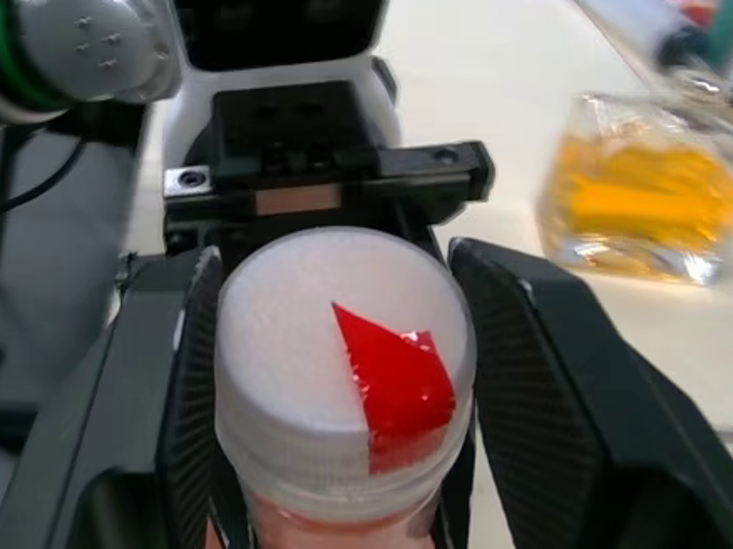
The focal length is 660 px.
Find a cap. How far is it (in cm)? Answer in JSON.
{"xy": [292, 410], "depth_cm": 8.2}
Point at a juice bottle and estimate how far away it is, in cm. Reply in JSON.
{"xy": [347, 343], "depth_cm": 8.7}
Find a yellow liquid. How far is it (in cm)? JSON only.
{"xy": [636, 210], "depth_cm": 35.0}
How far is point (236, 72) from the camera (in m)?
0.144
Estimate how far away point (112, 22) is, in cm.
24.6
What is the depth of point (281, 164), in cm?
14.0
